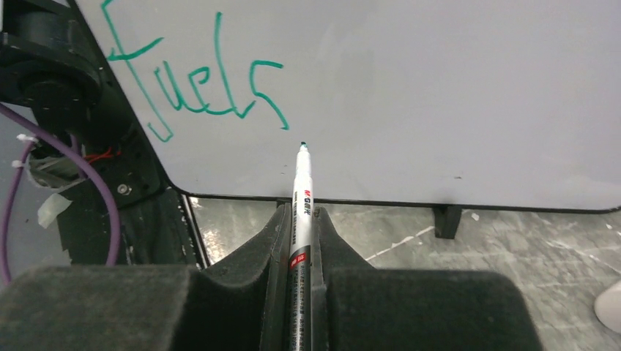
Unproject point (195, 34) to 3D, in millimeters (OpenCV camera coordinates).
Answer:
(-76, -88, 198)

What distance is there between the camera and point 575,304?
27.5 centimetres

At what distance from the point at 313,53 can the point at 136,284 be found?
0.188m

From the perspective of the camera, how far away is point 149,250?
31.6 centimetres

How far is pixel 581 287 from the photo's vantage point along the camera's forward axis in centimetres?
27.9

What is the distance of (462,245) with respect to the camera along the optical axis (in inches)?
11.76

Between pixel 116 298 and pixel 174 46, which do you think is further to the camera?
pixel 174 46

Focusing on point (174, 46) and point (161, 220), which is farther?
point (161, 220)

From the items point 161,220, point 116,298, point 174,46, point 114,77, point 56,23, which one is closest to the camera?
point 116,298

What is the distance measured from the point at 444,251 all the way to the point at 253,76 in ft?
0.755

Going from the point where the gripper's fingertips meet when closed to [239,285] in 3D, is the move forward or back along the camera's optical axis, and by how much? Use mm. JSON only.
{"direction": "back", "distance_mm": 102}

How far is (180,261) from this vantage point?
0.309 m

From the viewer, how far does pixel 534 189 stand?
10.40 inches

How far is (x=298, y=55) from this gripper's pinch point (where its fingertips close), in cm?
10.7

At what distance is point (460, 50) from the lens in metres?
0.189

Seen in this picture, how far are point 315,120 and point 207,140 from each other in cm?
9.3

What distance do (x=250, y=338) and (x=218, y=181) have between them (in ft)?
0.811

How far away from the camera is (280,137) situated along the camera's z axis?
0.822ft

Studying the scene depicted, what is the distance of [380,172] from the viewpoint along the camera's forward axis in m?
0.267

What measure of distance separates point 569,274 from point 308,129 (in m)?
0.269

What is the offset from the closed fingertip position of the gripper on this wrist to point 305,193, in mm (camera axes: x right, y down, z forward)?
(1, -10, 0)

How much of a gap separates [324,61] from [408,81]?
0.056m

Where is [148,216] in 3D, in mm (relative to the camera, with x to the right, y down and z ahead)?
(-175, 45, 330)

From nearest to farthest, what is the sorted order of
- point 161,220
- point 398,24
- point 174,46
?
point 398,24, point 174,46, point 161,220

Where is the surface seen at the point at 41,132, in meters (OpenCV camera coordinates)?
(-0.232, -0.035, 0.265)

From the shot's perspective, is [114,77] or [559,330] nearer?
[114,77]

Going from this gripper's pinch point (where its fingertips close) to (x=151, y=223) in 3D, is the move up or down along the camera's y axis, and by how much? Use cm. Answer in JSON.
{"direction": "down", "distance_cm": 3.2}
